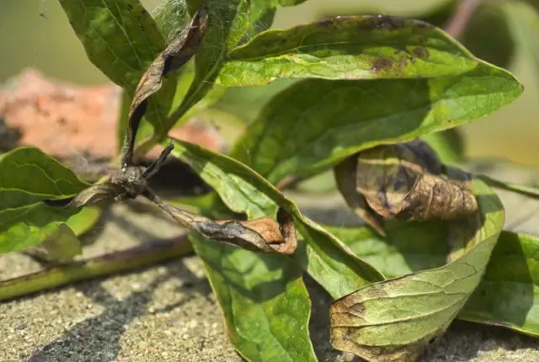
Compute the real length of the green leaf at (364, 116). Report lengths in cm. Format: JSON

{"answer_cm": 8.1}

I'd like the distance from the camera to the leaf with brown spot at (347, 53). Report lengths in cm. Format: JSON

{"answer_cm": 27.4}

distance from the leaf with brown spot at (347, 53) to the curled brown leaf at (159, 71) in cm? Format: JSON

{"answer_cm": 4.9}

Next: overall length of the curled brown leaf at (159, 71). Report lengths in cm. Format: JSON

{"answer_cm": 4.4}

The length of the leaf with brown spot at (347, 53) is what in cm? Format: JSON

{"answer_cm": 6.3}

